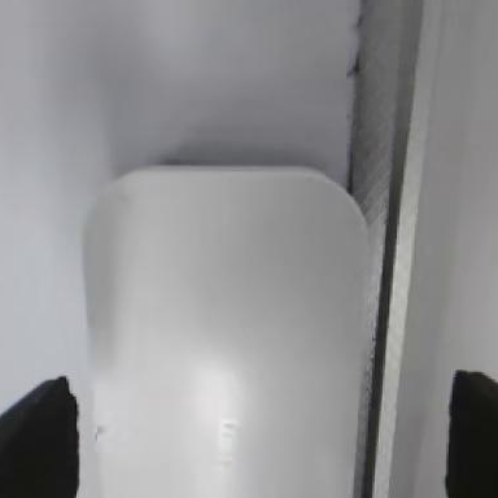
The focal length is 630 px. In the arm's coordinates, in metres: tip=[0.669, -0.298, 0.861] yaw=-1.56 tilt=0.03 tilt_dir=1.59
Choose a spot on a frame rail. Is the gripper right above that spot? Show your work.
Frame rail: at (387, 322)
Spot straight below the gripper: (262, 295)
Error right in the picture ≈ 0.034 m
Error up in the picture ≈ -0.007 m
Picture right, in the arm's axes = (cos(yaw), sin(yaw)) = (cos(-1.56), sin(-1.56)) = (0.011, -1.000)
Picture up, in the arm's axes = (-sin(yaw), cos(yaw)) = (1.000, 0.011)
Move = error right × picture right + error up × picture up = 0.034 × (0.011, -1.000) + (-0.007) × (1.000, 0.011) = (-0.007, -0.034) m
New position = tip + move = (0.669, -0.298) + (-0.007, -0.034) = (0.662, -0.332) m
Length of the move = √((-0.007)² + (-0.034)²) = 0.035 m
Lined up (within 0.02 m)? 0.035 ≥ 0.02, so no
